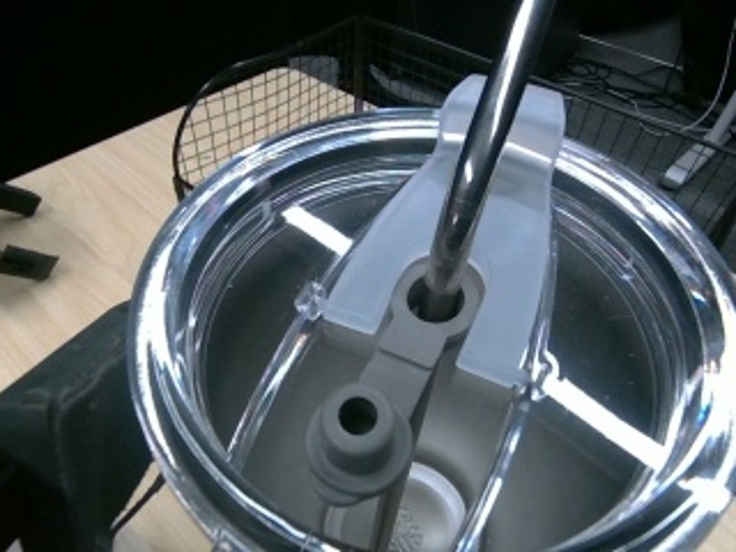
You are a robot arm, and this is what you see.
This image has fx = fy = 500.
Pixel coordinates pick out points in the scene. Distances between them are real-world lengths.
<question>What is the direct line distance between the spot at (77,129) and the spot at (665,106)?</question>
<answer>roughly 1928 mm</answer>
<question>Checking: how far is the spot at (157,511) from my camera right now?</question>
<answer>Estimated at 304 mm.</answer>
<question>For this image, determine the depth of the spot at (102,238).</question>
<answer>465 mm from the camera.</answer>
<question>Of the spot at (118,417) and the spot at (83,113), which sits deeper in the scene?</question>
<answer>I think the spot at (83,113).</answer>
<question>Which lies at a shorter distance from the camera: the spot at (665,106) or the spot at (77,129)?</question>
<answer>I'd say the spot at (77,129).</answer>
